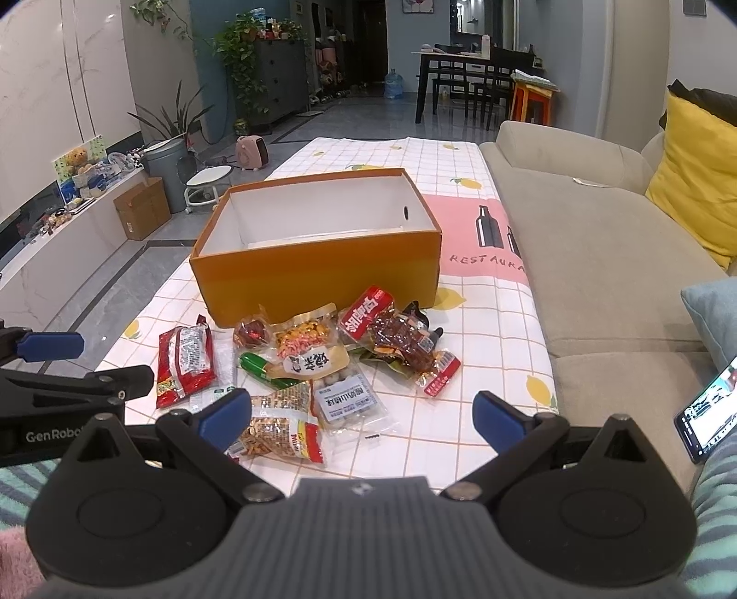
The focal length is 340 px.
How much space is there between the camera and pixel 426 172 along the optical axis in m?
0.802

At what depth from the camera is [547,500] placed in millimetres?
50

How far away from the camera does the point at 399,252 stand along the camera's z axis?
377 millimetres

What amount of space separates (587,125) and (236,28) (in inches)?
113.30

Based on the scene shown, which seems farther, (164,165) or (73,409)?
(164,165)

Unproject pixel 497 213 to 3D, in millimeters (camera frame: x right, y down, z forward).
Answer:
(265, -195, 631)

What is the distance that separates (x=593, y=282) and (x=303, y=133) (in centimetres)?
288.1

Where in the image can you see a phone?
(710, 410)

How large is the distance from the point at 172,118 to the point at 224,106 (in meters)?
0.807

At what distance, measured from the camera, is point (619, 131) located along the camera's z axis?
5.745 feet

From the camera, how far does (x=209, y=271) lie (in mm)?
365

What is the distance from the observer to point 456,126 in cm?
285.8

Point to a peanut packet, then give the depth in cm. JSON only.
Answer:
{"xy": [281, 429], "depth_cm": 27.9}

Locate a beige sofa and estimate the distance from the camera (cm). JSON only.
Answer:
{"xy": [599, 258], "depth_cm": 52.2}

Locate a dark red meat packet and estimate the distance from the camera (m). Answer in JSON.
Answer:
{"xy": [401, 337], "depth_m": 0.356}

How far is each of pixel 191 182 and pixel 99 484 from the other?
1.828 meters

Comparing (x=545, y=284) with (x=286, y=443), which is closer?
(x=286, y=443)

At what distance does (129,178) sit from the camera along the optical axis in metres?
1.433

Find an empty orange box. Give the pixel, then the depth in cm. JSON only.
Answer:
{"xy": [323, 272], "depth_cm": 38.4}

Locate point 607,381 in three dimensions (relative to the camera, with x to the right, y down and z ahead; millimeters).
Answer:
(303, 88, 346)

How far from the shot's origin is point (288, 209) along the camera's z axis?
0.540 m
